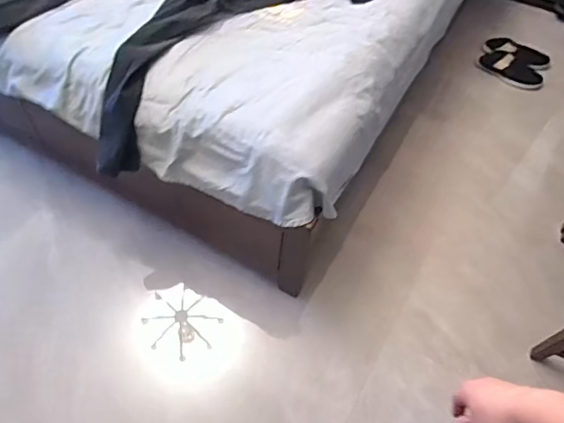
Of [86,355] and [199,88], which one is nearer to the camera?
[199,88]

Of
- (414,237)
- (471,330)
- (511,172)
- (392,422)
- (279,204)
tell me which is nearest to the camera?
(279,204)

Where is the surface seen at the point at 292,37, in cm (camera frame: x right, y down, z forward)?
(2.2, -46.0, 130.7)

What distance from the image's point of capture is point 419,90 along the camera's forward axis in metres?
2.190

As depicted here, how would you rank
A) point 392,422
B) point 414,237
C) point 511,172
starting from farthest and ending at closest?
point 511,172 > point 414,237 > point 392,422

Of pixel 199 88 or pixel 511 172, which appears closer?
pixel 199 88

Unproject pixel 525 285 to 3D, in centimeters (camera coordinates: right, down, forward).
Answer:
(75.7, 23.7, 157.5)

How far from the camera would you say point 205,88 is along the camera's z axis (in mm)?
1211

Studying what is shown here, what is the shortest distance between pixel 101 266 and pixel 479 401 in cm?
126.9

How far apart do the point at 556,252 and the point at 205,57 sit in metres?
1.281

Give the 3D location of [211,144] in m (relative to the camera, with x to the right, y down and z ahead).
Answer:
(-0.179, -0.163, 1.173)

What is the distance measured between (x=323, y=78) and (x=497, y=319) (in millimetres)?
904

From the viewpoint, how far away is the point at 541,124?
2220 mm

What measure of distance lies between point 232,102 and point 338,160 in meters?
0.294

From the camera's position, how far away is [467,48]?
217.7 centimetres

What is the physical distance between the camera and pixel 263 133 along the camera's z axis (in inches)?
44.49

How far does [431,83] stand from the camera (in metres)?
2.189

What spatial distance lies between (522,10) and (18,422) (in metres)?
2.455

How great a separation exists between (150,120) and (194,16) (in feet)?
0.998

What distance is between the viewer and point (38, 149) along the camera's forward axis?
162.4 cm

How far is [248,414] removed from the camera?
131.5 cm

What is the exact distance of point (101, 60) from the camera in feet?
4.008
